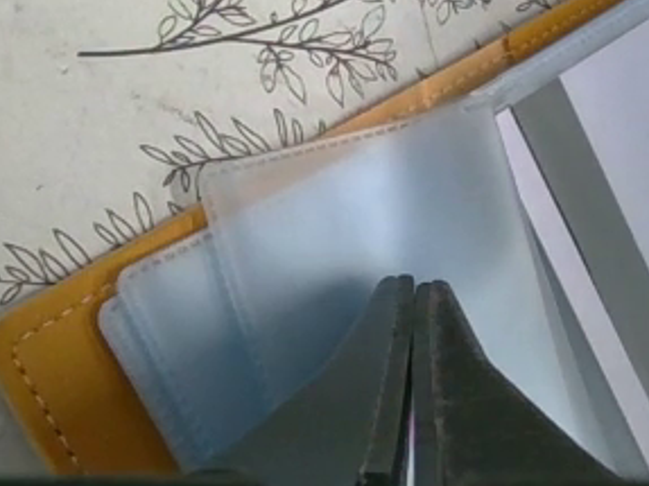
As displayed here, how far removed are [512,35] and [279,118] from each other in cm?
5.2

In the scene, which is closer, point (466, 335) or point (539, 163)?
point (466, 335)

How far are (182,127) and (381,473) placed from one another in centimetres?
7.8

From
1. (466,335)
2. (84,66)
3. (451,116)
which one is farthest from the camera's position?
(451,116)

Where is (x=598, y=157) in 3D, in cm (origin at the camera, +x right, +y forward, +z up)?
(4.8, 16.6, 1.5)

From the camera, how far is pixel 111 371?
133 mm

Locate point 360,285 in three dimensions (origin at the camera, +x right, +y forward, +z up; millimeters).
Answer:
(6, 148, -6)

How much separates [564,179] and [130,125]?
0.238ft

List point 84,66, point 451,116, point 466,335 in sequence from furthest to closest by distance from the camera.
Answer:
point 451,116 → point 84,66 → point 466,335

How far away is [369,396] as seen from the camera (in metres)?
0.10

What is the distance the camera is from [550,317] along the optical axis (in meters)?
0.16

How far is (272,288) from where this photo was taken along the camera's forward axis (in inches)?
5.58

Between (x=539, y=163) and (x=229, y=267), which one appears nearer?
(x=229, y=267)

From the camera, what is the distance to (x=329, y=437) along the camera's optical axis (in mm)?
88

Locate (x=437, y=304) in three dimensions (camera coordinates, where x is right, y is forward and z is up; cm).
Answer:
(1.6, 13.0, -0.8)

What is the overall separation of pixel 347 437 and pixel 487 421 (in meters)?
0.01

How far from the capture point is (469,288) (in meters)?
0.15

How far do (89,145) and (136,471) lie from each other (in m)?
0.04

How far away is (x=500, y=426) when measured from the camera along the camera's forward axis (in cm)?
8.9

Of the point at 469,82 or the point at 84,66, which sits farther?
the point at 469,82

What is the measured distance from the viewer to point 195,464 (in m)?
0.14

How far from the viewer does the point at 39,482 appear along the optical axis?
0.04m

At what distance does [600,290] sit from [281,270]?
0.06m
